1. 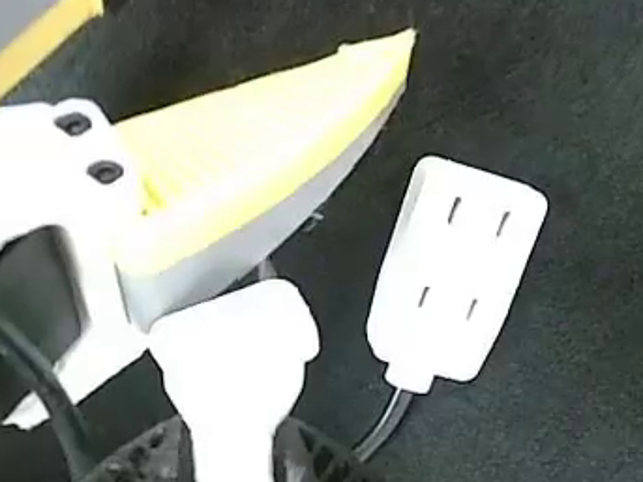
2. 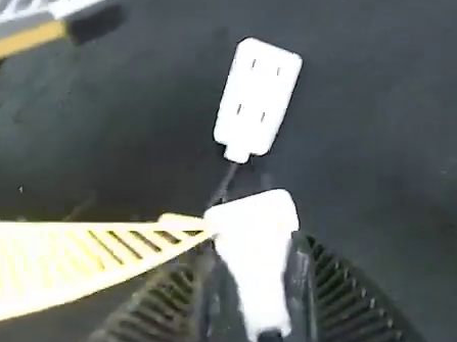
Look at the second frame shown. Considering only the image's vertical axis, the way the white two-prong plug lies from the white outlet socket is down.
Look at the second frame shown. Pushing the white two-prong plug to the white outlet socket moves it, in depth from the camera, farther
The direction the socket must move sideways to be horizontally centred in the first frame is left.
